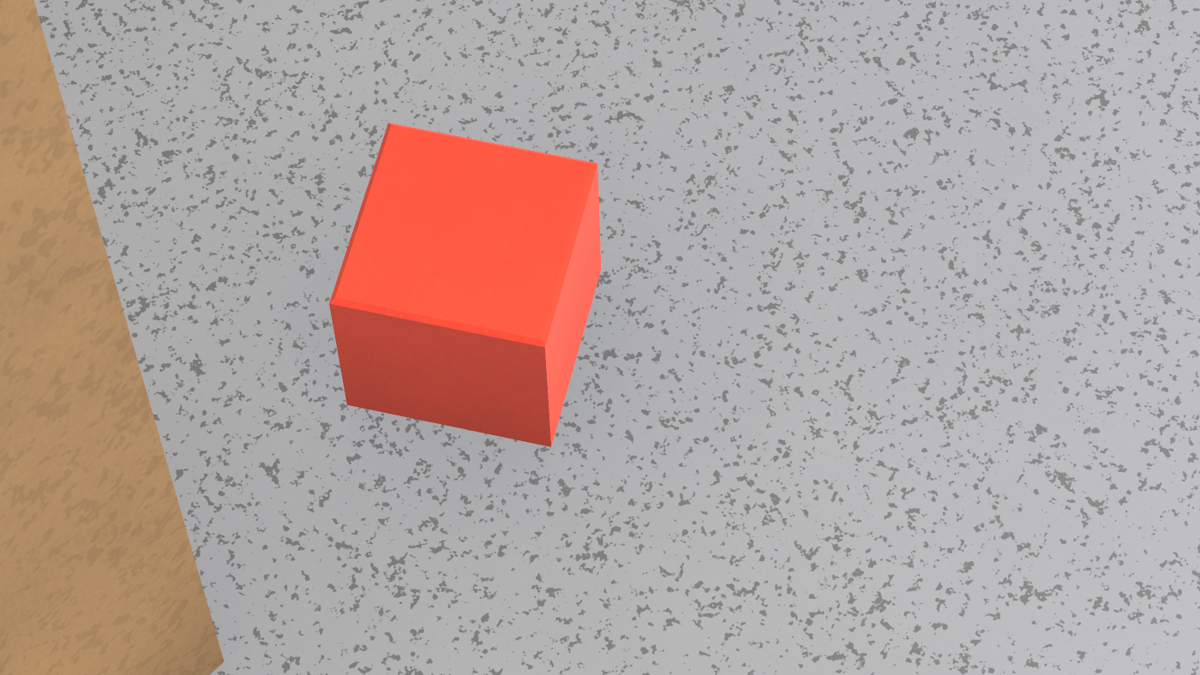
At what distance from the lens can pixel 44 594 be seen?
42.4cm

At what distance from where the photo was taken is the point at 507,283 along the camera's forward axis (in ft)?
1.562

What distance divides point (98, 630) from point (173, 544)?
16mm

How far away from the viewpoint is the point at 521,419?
0.493 meters

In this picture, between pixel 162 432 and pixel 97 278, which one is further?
pixel 162 432

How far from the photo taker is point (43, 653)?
434 millimetres

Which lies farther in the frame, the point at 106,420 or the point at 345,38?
the point at 345,38

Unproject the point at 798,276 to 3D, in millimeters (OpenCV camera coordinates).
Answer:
(32, -10, 514)

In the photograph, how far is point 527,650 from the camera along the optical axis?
48.3 centimetres

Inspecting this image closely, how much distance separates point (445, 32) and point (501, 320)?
8.3 cm

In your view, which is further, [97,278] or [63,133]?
[97,278]

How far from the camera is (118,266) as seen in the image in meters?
0.517

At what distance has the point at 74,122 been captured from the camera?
1.742ft

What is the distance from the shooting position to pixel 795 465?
497mm

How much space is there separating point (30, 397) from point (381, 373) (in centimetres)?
10.9

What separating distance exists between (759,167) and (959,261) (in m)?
0.036

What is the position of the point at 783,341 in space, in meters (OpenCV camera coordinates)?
(0.029, 0.001, 0.508)
